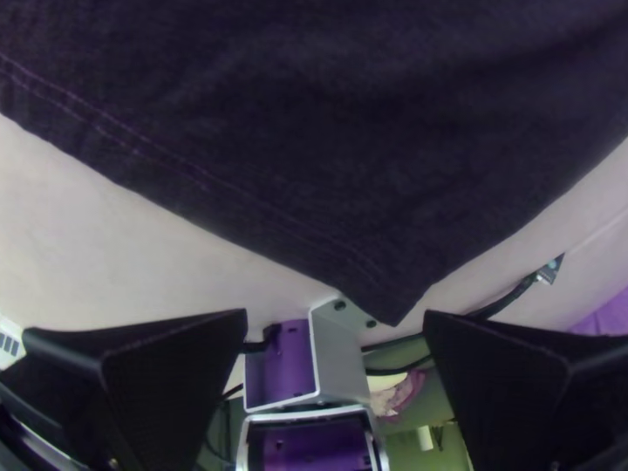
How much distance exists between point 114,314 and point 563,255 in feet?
1.171

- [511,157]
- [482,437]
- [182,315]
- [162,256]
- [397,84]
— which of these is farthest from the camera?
[182,315]

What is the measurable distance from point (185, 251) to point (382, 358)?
20.5 centimetres

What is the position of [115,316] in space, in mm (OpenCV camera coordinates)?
(-151, 59, 186)

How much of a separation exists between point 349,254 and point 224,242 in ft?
0.205

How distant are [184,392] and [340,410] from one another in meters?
0.129

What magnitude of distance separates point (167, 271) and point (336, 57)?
135 millimetres

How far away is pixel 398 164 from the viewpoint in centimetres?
11.5

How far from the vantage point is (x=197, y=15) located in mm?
67

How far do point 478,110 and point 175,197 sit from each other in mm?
127

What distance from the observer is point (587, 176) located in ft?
0.403

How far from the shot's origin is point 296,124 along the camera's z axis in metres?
0.101

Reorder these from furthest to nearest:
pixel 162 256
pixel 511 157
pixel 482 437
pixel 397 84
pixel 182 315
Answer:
1. pixel 182 315
2. pixel 162 256
3. pixel 511 157
4. pixel 397 84
5. pixel 482 437

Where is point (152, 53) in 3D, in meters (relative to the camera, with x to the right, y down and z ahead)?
(-0.053, -0.058, 0.073)

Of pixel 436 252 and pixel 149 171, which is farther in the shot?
pixel 436 252

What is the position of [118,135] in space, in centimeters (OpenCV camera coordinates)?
(-7.4, -3.8, 9.2)

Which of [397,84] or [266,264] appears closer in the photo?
[397,84]

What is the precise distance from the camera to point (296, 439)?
15.3 cm

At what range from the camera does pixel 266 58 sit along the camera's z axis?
0.081 m

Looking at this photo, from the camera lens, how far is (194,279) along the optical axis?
15.9 cm

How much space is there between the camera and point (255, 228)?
0.134m

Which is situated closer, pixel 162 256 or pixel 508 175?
pixel 508 175

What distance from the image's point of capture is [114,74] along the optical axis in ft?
0.244
